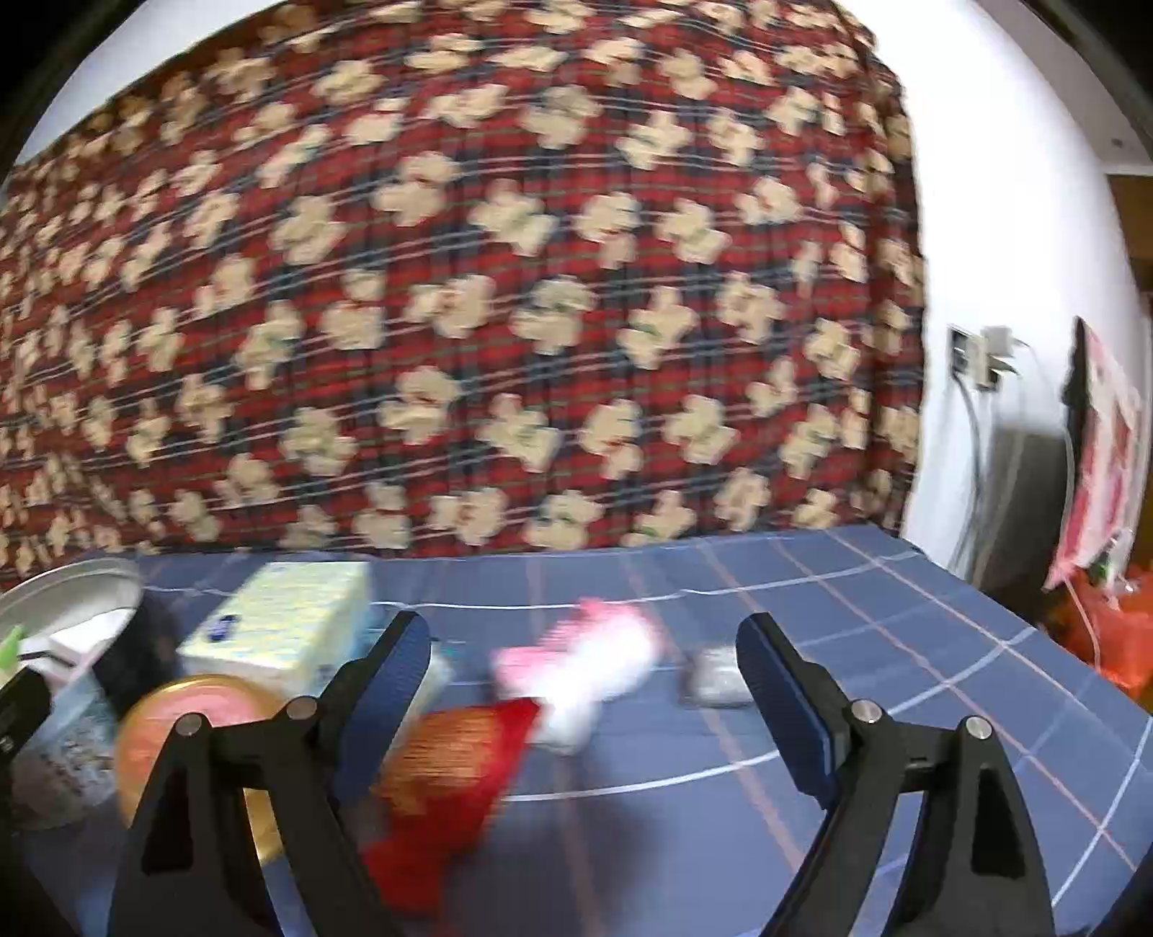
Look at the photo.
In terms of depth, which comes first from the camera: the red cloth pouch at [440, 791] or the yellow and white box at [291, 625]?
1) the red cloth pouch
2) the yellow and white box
1
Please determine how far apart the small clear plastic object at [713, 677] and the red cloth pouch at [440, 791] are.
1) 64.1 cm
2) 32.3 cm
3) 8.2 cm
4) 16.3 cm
4
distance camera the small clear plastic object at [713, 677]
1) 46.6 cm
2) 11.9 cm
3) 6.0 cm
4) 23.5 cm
4
